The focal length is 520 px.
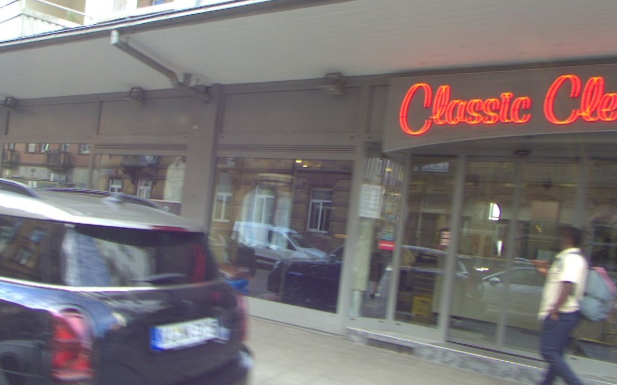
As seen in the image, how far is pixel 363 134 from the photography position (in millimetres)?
7067

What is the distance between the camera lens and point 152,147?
864cm

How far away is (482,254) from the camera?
10355 millimetres

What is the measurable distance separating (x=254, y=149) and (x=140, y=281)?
209 inches

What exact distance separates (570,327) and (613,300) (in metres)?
0.42

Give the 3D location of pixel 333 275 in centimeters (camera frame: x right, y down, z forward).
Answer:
(33, 111, 726)

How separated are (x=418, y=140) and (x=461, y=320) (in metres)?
4.01

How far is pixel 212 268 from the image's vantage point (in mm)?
2920

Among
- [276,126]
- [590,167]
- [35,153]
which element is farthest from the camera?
[35,153]

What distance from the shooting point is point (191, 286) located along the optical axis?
2731mm

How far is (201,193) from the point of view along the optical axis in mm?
8014

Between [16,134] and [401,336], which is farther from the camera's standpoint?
[16,134]

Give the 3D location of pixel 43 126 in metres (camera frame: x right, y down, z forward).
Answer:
(-5.38, -1.31, 10.09)

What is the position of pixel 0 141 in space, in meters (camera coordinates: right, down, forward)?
(-6.68, -1.09, 10.66)

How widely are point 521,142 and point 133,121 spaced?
6.09m

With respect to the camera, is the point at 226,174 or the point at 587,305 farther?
the point at 226,174

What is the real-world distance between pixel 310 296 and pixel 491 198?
17.9 feet

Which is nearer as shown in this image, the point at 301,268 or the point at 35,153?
the point at 301,268

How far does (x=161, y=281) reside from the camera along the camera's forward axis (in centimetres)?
247

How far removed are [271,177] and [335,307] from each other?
2.18m

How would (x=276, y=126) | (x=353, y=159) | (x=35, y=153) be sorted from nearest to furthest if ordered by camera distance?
(x=353, y=159) < (x=276, y=126) < (x=35, y=153)

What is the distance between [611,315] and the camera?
509cm

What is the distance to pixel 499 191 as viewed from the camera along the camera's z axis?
11066mm
